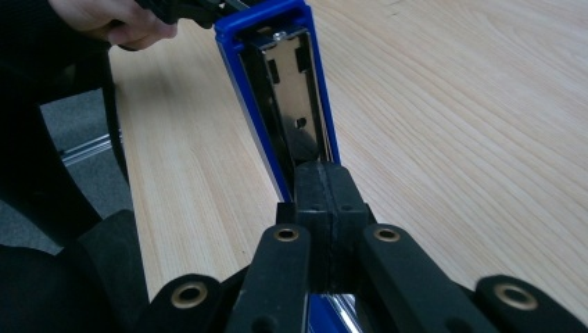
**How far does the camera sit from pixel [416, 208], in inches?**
about 7.1 inches

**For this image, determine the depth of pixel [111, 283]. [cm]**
about 26.0 centimetres

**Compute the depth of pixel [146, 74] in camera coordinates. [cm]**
about 31.7 centimetres

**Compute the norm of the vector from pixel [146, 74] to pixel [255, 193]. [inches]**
about 8.2 inches

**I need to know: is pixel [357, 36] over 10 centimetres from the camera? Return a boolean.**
true

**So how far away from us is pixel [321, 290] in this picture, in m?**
about 0.080 metres

